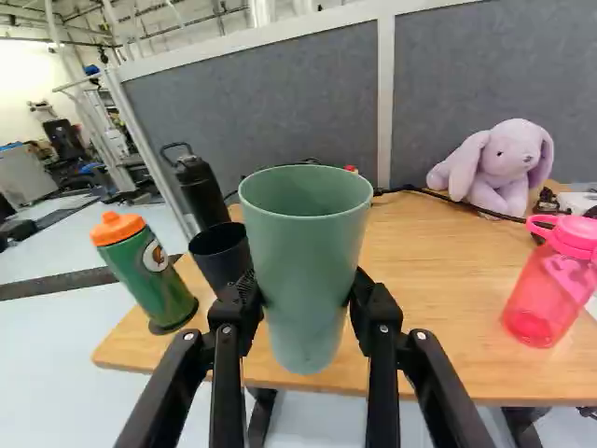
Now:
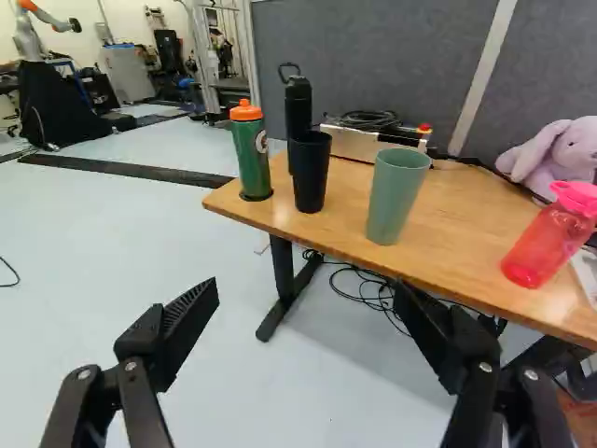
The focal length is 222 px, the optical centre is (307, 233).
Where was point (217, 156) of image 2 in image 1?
hidden
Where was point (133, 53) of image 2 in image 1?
[23, 151]
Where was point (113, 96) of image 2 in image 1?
[6, 203]
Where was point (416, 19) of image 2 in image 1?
[304, 68]
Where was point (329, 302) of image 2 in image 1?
hidden
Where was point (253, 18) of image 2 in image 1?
[129, 98]
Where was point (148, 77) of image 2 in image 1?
[46, 171]
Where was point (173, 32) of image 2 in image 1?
[66, 120]
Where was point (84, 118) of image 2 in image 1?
out of view
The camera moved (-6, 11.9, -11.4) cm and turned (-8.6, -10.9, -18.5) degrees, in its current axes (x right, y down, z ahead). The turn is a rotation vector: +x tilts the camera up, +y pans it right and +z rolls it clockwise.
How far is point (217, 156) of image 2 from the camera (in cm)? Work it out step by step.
Match in image 1: hidden, so can't triangulate
Depth by eye ≈ 259.7 cm
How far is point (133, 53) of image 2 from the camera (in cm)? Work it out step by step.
Match in image 1: (23, 151)
Lens distortion: too large to triangulate
Depth by eye ≈ 482.6 cm
